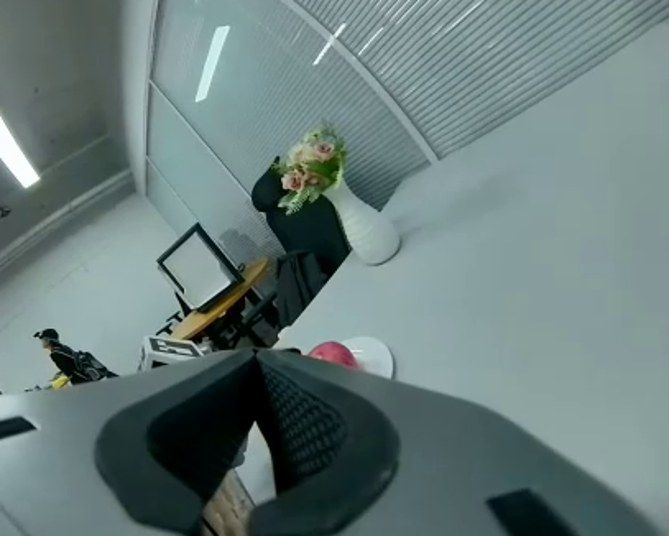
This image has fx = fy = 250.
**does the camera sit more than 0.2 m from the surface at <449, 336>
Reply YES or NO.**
YES

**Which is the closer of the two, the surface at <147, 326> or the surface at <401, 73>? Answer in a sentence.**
Of the surface at <147, 326> and the surface at <401, 73>, the one in front from the camera's view is the surface at <401, 73>.

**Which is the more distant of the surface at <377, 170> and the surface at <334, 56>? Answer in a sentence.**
Comparing how far the surface at <377, 170> and the surface at <334, 56> are from the camera, the farther is the surface at <377, 170>.

